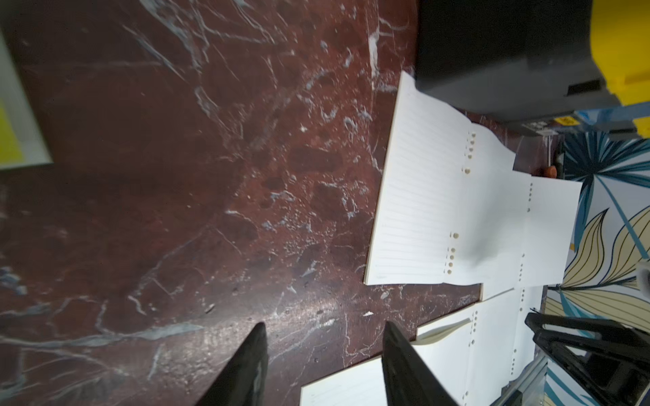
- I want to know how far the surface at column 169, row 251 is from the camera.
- The surface at column 169, row 251 sits about 14.3 cm away.
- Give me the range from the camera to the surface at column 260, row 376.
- Depth: 8.2 cm.
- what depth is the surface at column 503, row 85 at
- I'd say 21.5 cm.
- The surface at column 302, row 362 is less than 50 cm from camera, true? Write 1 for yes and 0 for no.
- 1
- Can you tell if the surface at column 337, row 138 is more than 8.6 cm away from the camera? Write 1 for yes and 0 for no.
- 1
